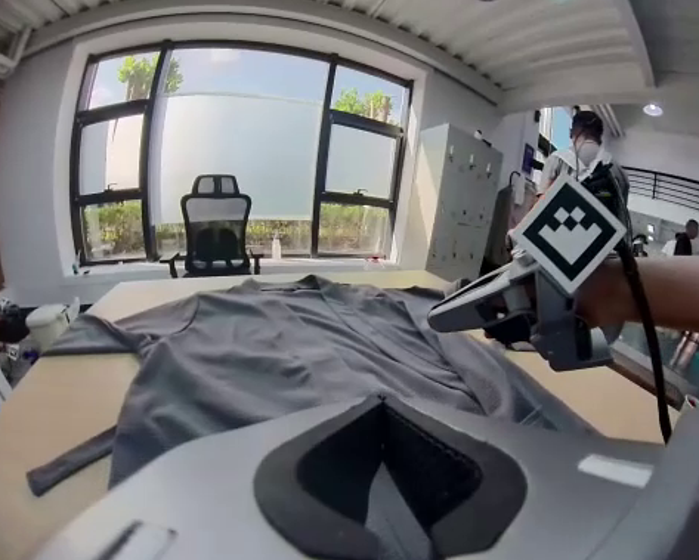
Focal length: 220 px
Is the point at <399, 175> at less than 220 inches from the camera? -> Yes.
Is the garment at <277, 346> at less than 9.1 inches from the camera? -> No.
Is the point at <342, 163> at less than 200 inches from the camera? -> Yes.
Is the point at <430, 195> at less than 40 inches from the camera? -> No.
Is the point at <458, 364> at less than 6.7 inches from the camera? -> No.
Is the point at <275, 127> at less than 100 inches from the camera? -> Yes.
